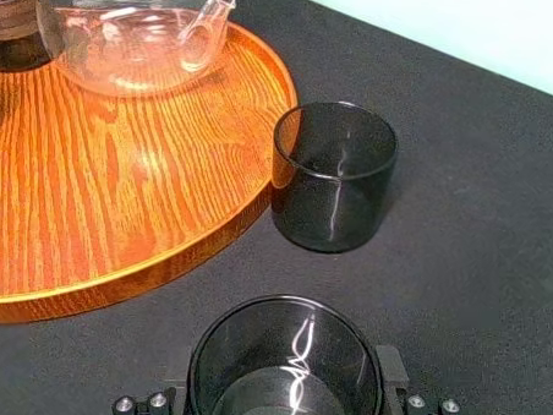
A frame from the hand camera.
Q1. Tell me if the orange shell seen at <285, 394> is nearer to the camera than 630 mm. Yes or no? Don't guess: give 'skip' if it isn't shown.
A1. skip

Q2. what depth is the teapot seen at <124, 20> at
Don't guess: give 'skip' if it isn't shown.
A2. About 324 mm from the camera.

Q3. Give the pixel coordinates of the tray. Don't guess: give 'skip' if it isn't shown.
A3. <119, 198>

Q4. Depth reading at pixel <516, 64>?
A4. It's 390 mm away.

Q5. How far does the camera sit from pixel <110, 173>?
A5. It's about 311 mm away.

